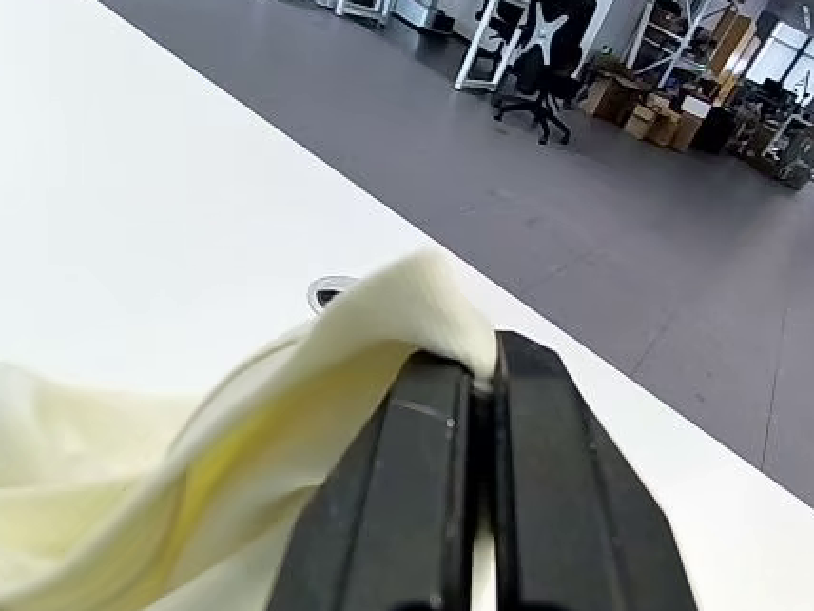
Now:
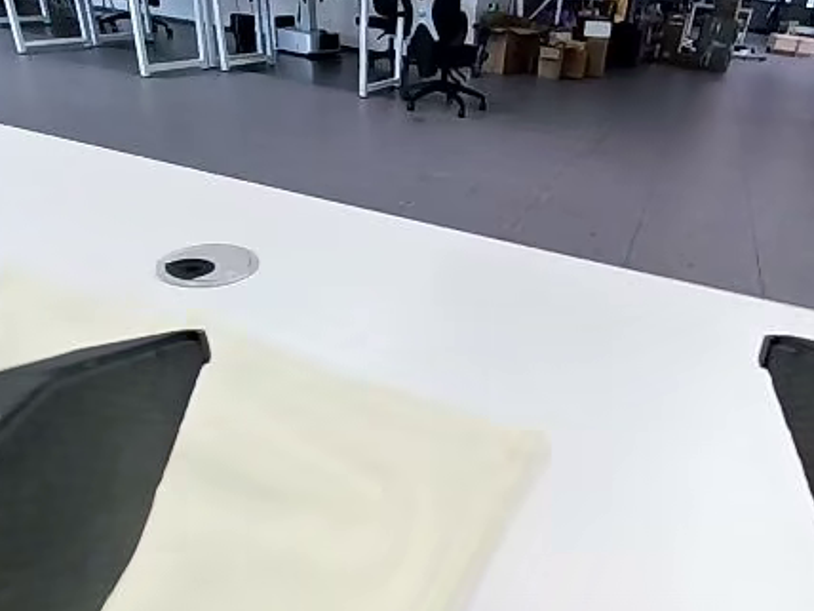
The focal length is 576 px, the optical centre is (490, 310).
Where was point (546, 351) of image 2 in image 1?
hidden
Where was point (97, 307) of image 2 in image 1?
[235, 314]
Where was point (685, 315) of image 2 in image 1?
[758, 511]
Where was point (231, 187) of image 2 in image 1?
[365, 207]
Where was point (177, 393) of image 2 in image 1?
on the gripper
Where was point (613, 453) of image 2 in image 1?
out of view
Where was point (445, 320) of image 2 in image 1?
hidden
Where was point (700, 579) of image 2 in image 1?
out of view
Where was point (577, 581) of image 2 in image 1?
out of view
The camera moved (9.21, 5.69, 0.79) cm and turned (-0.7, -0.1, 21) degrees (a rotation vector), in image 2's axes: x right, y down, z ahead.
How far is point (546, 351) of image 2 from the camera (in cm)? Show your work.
In image 1: hidden, so can't triangulate
Depth ≈ 35.1 cm
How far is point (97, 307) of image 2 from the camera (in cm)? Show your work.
In image 1: (235, 314)
Lens distortion: small
With the camera's turn undone = (235, 314) rotated by (0.7, 0.1, -21) degrees = (253, 398)
Shift in x = 253 - 97 = 156 px
Pixels from centre = 253 - 490 = -237 px
Depth = (focal length · move right - pixels from centre · move ahead) / shift = (576 · 9.21 - (-237) · 0.79) / 156 = (5304.96 - (-187.23)) / 156 = 5492.19 / 156 = 35.2 cm
